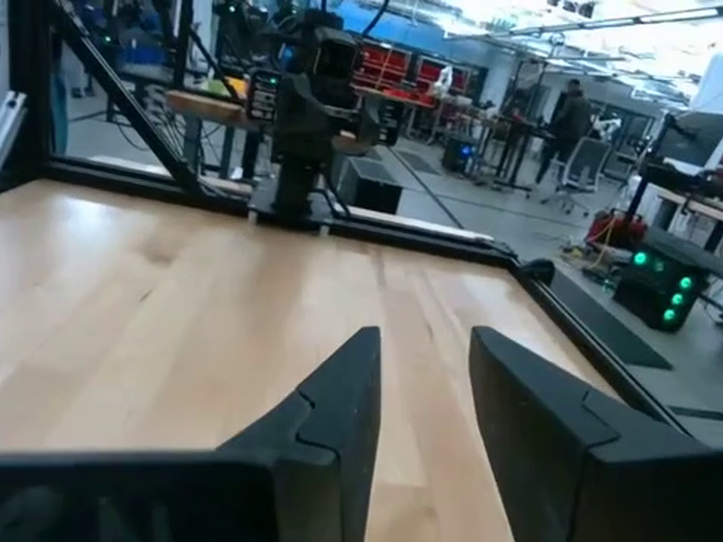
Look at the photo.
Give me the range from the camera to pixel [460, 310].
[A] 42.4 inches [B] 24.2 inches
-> B
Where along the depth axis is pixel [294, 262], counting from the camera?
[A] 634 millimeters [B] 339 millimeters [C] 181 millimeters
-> A
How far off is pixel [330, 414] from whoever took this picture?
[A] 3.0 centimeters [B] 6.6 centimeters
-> B
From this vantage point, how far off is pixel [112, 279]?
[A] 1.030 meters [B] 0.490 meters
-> B
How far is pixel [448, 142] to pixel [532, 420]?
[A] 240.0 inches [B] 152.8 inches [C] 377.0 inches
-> A
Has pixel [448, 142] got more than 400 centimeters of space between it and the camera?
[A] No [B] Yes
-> B
